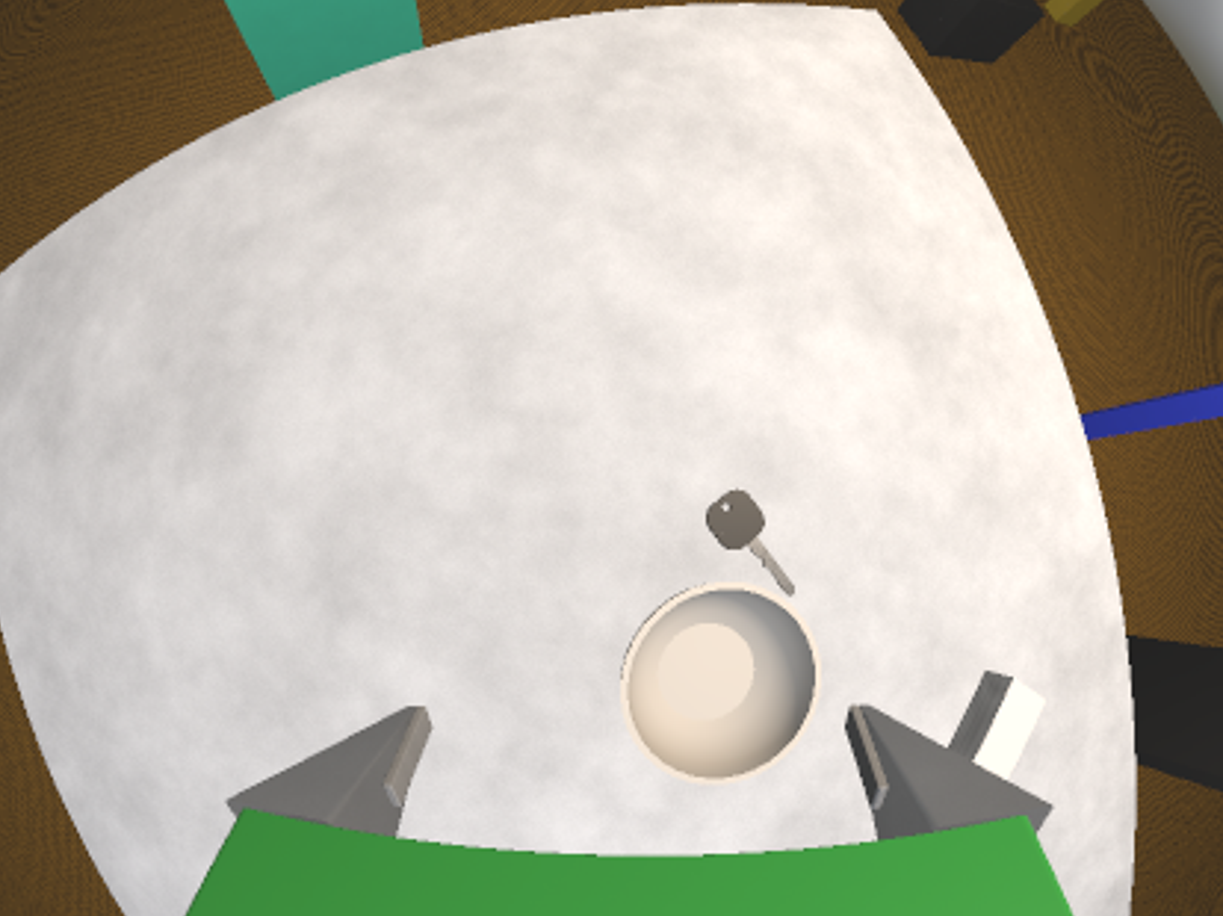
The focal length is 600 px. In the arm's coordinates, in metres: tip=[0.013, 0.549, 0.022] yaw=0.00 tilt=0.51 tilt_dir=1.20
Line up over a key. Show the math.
Key: pixel (742, 530)
Spot straight below the gripper: (593, 643)
Offset right in the picture ≈ 0.068 m
Offset up in the picture ≈ 0.049 m
Picture right, in the arm's axes = (cos(yaw), sin(yaw)) = (cos(0.00), sin(0.00)) = (1.000, 0.000)
Picture up, in the arm's axes = (-sin(yaw), cos(yaw)) = (0.000, 1.000)
Move = offset right × picture right + offset up × picture up = 0.068 × (1.000, 0.000) + 0.049 × (0.000, 1.000) = (0.068, 0.049) m
Target = tip + move = (0.013, 0.549) + (0.068, 0.049) = (0.081, 0.598) m
Length of the move = √(0.068² + 0.049²) = 0.084 m
Lined up already (within 0.02 m)? 0.084 ≥ 0.02, so no
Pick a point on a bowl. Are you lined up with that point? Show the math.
Bowl: pixel (719, 684)
Spot straight below the gripper: (593, 643)
Offset right in the picture ≈ 0.056 m
Offset up in the picture ≈ -0.020 m
Picture right, in the arm's axes = (cos(yaw), sin(yaw)) = (cos(0.00), sin(0.00)) = (1.000, 0.000)
Picture up, in the arm's axes = (-sin(yaw), cos(yaw)) = (0.000, 1.000)
Move = offset right × picture right + offset up × picture up = 0.056 × (1.000, 0.000) + (-0.020) × (0.000, 1.000) = (0.056, -0.020) m
Target = tip + move = (0.013, 0.549) + (0.056, -0.020) = (0.069, 0.529) m
Length of the move = √(0.056² + (-0.020)²) = 0.059 m
Lined up (within 0.02 m)? 0.059 ≥ 0.02, so no
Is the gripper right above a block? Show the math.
Block: pixel (997, 722)
Spot straight below the gripper: (593, 643)
Offset right in the picture ≈ 0.207 m
Offset up in the picture ≈ -0.055 m
Picture right, in the arm's axes = (cos(yaw), sin(yaw)) = (cos(0.00), sin(0.00)) = (1.000, 0.000)
Picture up, in the arm's axes = (-sin(yaw), cos(yaw)) = (0.000, 1.000)
Move = offset right × picture right + offset up × picture up = 0.207 × (1.000, 0.000) + (-0.055) × (0.000, 1.000) = (0.207, -0.055) m
Target = tip + move = (0.013, 0.549) + (0.207, -0.055) = (0.220, 0.494) m
Length of the move = √(0.207² + (-0.055)²) = 0.214 m
Lined up (within 0.02 m)? 0.214 ≥ 0.02, so no
